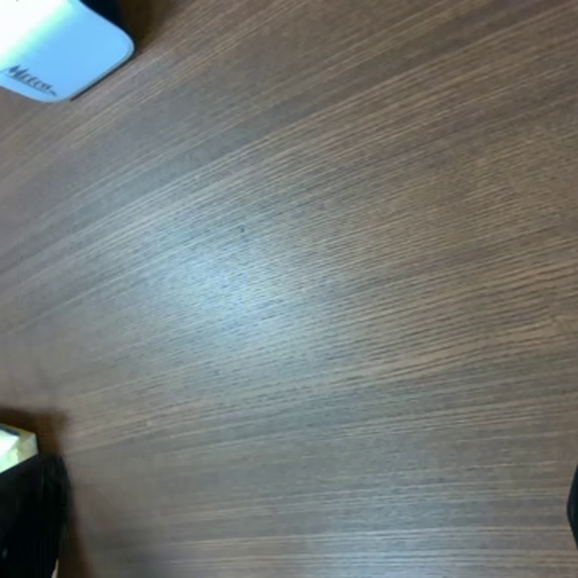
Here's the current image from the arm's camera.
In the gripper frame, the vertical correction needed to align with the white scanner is 3 inches up.
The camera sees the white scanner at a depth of 12 inches.
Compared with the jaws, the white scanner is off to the left.
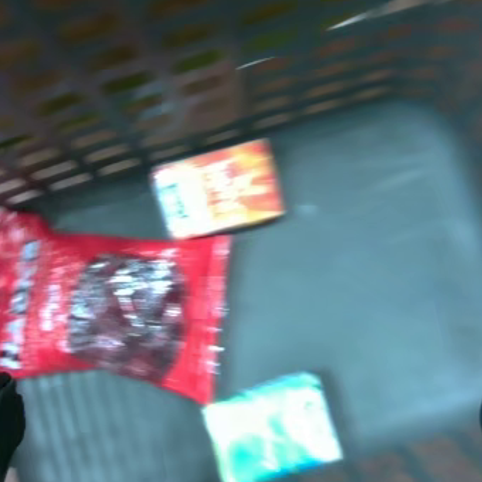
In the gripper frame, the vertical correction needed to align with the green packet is 7 inches down.
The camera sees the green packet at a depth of 12 inches.
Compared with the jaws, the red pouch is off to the left.
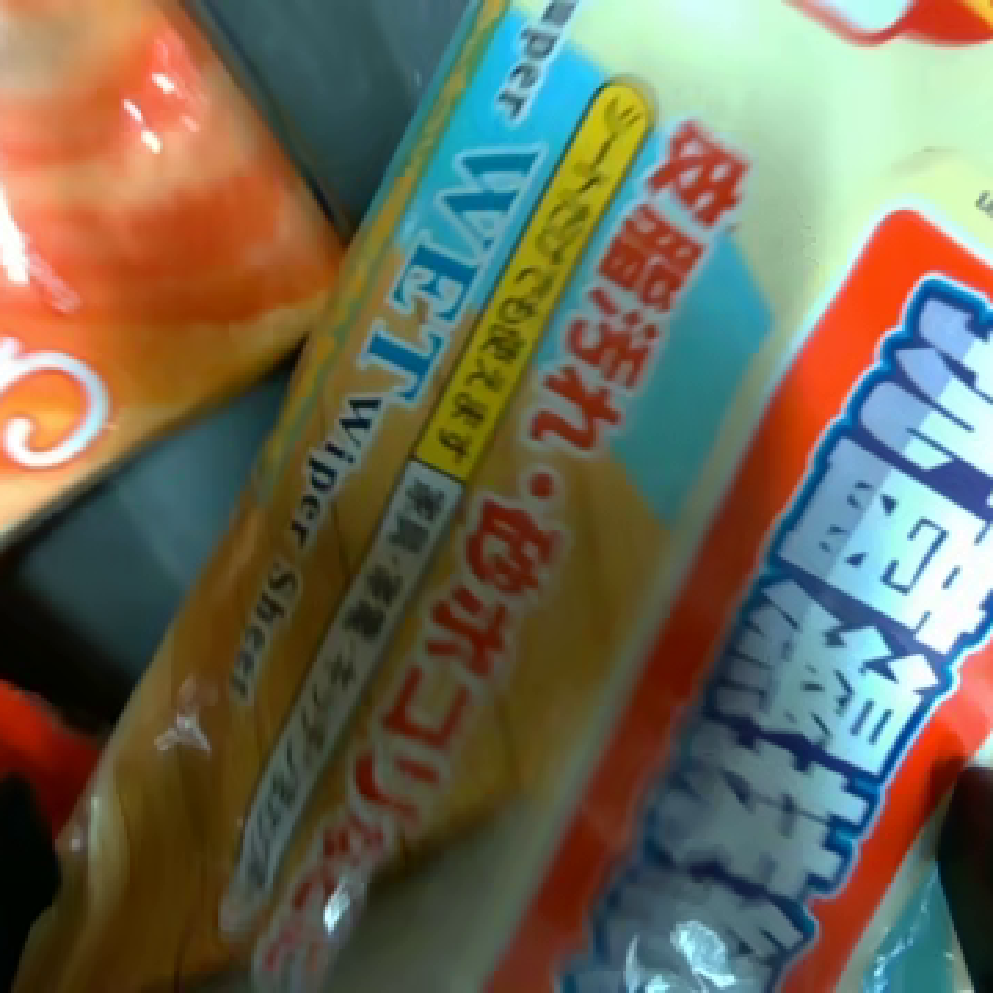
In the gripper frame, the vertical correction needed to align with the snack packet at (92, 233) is 2 inches up.
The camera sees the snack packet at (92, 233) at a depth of 3 inches.
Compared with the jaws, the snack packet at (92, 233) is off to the left.
